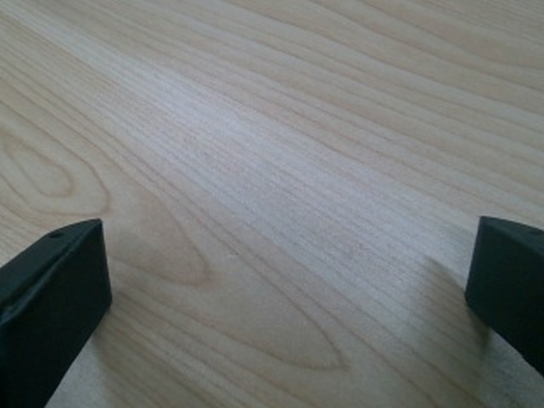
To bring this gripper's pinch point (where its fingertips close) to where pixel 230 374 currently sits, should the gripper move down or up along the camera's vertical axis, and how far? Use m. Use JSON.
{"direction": "down", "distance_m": 0.035}

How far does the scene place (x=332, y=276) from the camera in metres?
0.100

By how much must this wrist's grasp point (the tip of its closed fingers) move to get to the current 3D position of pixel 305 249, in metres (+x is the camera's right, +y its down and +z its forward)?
(0.007, 0.006, -0.010)

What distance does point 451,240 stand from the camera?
106 millimetres

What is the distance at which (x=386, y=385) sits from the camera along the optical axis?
0.292ft

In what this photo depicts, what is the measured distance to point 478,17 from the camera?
0.493 ft

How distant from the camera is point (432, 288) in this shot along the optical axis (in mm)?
100

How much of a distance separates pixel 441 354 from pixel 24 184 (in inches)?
4.95

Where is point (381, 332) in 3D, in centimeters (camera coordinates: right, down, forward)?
(2.7, 3.2, 9.4)

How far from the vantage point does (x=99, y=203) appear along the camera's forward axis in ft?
0.350

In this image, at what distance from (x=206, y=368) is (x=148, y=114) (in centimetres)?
8.1

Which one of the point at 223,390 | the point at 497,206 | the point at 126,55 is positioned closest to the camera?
the point at 223,390

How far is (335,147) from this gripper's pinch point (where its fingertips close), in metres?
0.031

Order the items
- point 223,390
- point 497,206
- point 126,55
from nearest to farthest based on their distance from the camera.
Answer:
point 223,390 → point 497,206 → point 126,55

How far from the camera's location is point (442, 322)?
0.316 ft

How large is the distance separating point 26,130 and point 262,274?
0.092 metres

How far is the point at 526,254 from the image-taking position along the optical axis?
0.234ft

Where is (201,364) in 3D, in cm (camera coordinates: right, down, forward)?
(-1.7, 3.9, 8.9)

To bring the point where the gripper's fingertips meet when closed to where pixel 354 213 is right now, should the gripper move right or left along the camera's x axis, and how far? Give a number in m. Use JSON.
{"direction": "right", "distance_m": 0.021}

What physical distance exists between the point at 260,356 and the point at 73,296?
0.151 ft

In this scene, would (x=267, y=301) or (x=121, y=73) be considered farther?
(x=121, y=73)

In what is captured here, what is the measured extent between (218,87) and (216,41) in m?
0.023

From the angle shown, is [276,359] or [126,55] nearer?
[276,359]

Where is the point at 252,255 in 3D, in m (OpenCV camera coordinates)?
(-0.006, 0.014, 0.102)

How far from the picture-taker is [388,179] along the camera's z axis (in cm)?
11.4

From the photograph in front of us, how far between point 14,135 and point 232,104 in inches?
2.85
